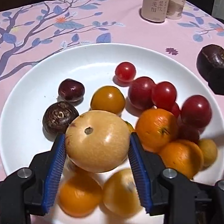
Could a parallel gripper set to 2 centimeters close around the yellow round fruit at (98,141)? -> no
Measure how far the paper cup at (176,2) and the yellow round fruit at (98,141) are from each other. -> ~45.7 centimeters
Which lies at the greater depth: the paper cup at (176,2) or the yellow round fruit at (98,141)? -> the paper cup
